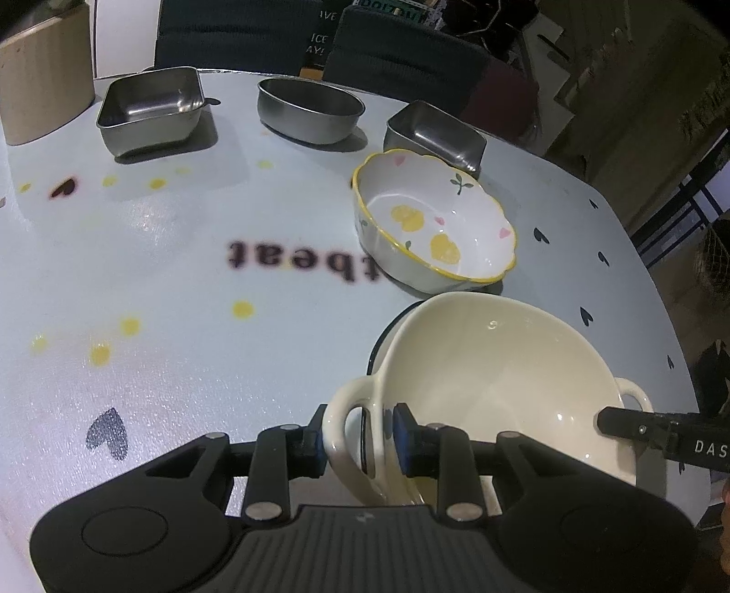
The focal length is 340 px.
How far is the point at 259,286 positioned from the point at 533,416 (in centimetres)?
20.4

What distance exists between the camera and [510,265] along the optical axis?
0.25 meters

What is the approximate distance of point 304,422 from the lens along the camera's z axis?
19.0 cm

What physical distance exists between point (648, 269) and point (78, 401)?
2939 mm

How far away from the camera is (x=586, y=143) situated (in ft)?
6.84

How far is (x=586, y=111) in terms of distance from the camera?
1.75 m

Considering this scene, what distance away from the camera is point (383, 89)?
0.70 metres

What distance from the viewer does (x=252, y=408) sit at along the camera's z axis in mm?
184

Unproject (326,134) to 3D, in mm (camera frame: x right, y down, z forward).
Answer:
(-38, -197, 299)

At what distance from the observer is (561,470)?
7.2 cm

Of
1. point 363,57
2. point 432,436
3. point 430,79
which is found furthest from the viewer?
point 430,79

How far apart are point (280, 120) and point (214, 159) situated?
78 mm

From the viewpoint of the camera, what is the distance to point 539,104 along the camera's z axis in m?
1.62

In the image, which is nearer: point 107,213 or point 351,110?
point 107,213

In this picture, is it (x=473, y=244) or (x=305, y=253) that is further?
(x=473, y=244)

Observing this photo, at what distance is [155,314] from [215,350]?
0.159 feet

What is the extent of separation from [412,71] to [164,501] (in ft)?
3.03

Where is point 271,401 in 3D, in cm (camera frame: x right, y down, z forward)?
(-5.4, 4.0, 19.0)

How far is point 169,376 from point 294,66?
0.80 meters

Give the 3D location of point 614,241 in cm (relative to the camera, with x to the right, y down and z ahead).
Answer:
(46.3, -16.7, 48.9)

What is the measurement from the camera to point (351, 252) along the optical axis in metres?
0.26

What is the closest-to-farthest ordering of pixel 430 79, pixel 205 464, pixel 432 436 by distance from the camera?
pixel 205 464, pixel 432 436, pixel 430 79

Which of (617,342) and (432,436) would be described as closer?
(432,436)
